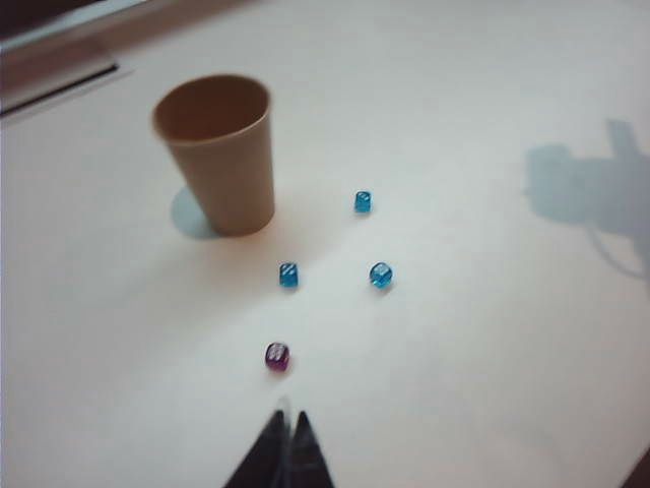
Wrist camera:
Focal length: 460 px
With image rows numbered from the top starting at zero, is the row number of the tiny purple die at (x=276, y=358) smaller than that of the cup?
No
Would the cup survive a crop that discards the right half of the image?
Yes
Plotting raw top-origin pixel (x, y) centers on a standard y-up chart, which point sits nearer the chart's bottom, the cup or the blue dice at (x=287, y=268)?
The cup
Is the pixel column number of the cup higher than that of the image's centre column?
No
